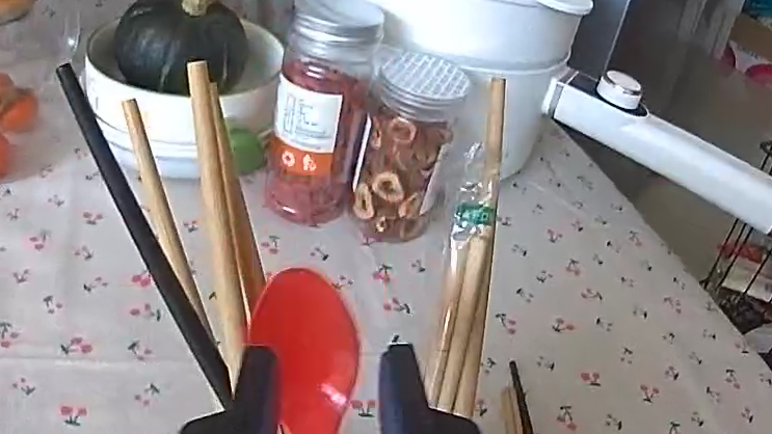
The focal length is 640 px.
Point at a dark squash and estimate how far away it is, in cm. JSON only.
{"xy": [168, 29], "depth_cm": 42.4}
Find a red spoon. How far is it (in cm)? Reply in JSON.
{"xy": [300, 316], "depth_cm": 13.1}
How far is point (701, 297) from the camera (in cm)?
45.0
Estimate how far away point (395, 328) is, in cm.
38.0
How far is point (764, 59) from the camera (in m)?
2.189
